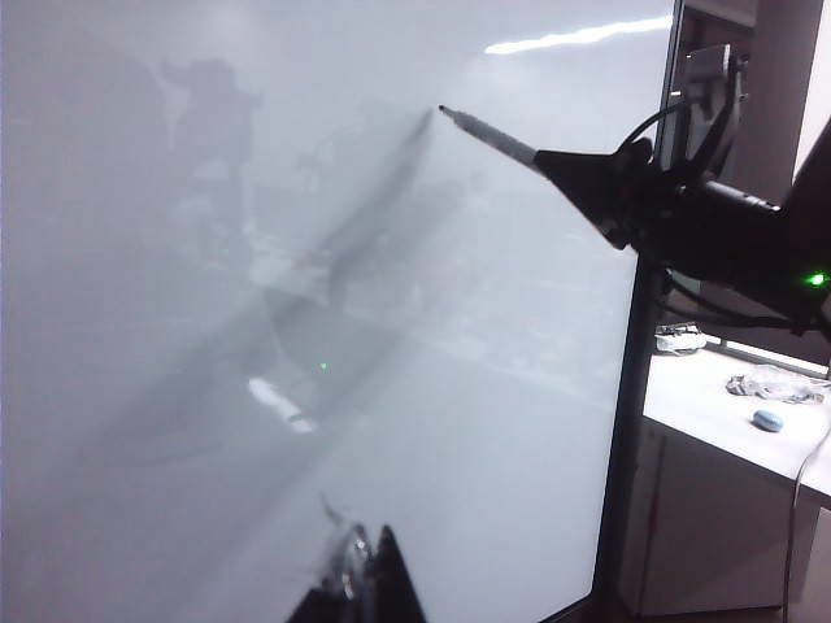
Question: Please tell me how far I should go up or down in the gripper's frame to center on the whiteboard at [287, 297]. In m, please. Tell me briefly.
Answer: The gripper should go 0.122 metres down.

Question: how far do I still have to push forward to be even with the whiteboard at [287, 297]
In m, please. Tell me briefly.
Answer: I'd say 0.321 metres.

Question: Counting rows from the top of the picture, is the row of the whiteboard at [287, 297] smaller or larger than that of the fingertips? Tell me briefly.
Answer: The row number is smaller for the whiteboard at [287, 297].

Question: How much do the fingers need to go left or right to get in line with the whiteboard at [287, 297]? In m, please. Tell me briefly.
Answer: From here, 0.097 metres to the left.

